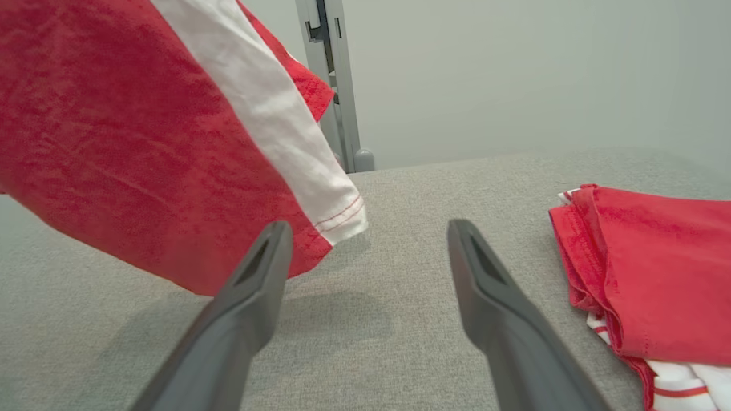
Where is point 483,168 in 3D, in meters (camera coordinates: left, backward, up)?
(-0.135, -0.457, 0.042)

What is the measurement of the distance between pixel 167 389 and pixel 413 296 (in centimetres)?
24.5

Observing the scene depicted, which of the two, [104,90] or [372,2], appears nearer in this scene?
[104,90]

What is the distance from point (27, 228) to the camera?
45.8cm

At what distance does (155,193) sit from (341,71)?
624 mm

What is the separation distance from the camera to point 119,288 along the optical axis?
0.338m

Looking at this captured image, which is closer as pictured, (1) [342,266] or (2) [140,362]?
(2) [140,362]

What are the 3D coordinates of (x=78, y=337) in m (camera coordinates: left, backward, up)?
(0.219, -0.293, -0.102)

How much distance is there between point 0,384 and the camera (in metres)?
0.266

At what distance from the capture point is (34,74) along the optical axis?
0.524 ft

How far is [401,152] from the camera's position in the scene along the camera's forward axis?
855mm

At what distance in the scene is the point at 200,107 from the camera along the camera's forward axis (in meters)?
0.189

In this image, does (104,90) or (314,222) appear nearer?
(104,90)

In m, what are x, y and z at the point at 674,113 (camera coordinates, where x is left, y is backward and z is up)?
(-0.602, -0.769, 0.180)

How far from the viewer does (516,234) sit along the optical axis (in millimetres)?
343

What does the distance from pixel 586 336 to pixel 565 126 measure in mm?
654

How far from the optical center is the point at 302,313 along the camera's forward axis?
0.951ft

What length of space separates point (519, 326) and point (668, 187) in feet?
1.376

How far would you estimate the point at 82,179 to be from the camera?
184mm

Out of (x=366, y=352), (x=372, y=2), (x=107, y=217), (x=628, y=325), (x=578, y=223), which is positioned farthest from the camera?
(x=372, y=2)

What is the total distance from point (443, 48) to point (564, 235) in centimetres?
53.8

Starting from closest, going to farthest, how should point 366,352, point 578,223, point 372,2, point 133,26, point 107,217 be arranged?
point 133,26 < point 107,217 < point 366,352 < point 578,223 < point 372,2

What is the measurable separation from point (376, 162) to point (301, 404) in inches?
26.50
